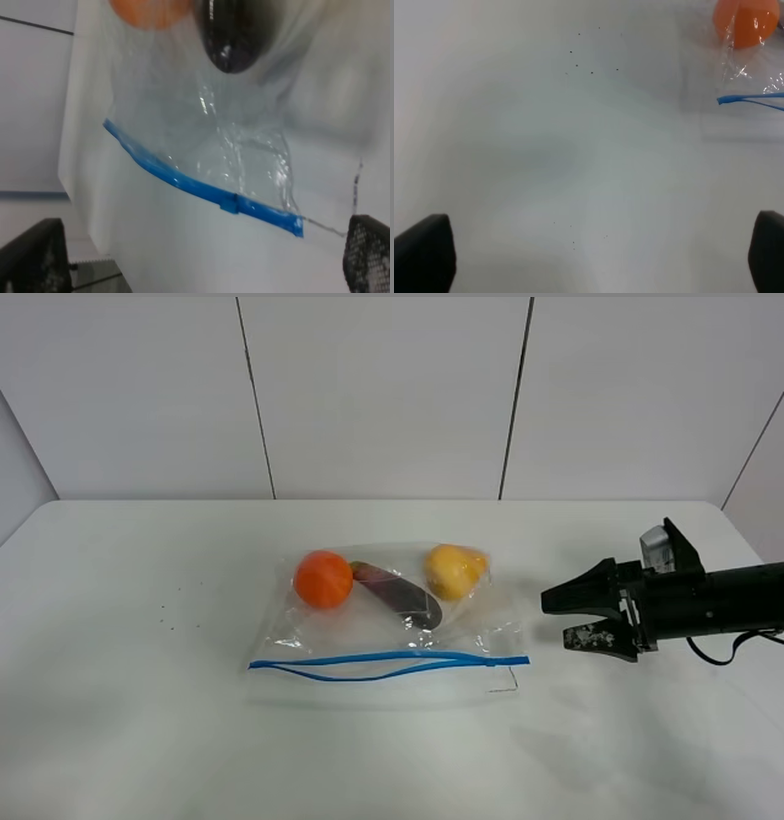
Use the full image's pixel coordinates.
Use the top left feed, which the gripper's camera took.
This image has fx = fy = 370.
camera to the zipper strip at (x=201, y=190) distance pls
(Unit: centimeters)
21.9 centimeters
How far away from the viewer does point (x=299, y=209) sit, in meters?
0.232 meters
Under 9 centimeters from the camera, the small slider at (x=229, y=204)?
no
